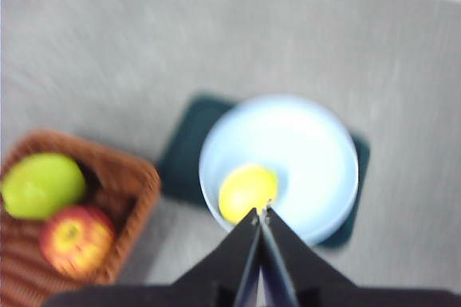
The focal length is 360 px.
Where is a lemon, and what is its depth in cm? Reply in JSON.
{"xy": [250, 187], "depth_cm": 40.3}
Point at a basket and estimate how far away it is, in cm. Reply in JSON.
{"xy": [123, 182], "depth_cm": 44.4}
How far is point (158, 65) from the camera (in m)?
0.571
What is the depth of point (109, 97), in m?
0.544
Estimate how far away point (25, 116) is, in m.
0.533
